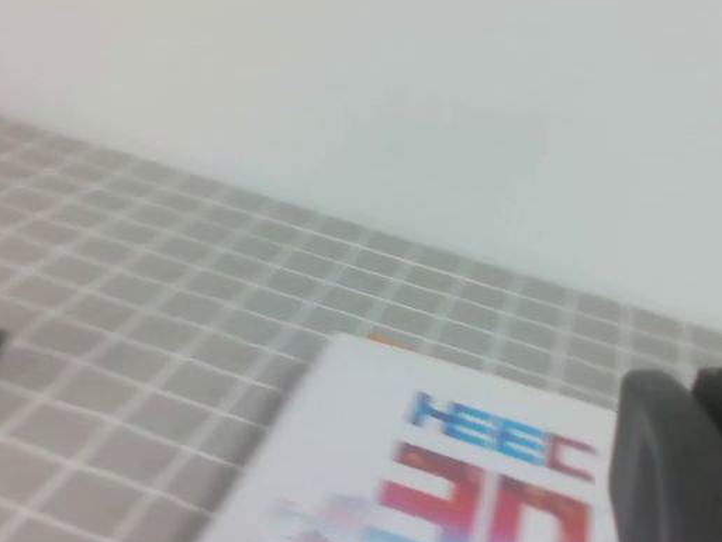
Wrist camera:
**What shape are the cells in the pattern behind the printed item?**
They are four-sided, like squares or rectangles.

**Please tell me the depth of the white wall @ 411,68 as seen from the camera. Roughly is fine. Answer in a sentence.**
In camera coordinates, the white wall @ 411,68 has a depth of 662 millimeters.

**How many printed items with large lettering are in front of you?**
One

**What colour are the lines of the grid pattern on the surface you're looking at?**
White or pale grey

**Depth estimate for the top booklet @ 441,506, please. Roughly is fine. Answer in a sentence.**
The top booklet @ 441,506 lies at roughly 370 millimeters from the camera.

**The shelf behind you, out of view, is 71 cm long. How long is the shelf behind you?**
71 cm

